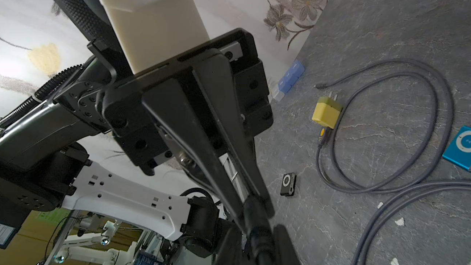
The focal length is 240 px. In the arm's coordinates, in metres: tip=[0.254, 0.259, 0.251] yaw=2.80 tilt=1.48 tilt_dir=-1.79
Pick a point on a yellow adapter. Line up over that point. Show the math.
Yellow adapter: pixel (328, 108)
Where the gripper would land: below the picture
Offset right in the picture ≈ -0.057 m
Offset up in the picture ≈ 0.307 m
Picture right, in the arm's axes = (cos(yaw), sin(yaw)) = (cos(2.80), sin(2.80)) = (-0.942, 0.335)
Picture up, in the arm's axes = (-sin(yaw), cos(yaw)) = (-0.335, -0.942)
Move = offset right * picture right + offset up * picture up = -0.057 * (-0.942, 0.335) + 0.307 * (-0.335, -0.942) = (-0.049, -0.308) m
New position = tip + move = (0.254, 0.259) + (-0.049, -0.308) = (0.205, -0.049) m
Length of the move = sqrt((-0.049)^2 + (-0.308)^2) = 0.312 m
Lined up already (within 0.02 m)? 0.312 >= 0.02, so no
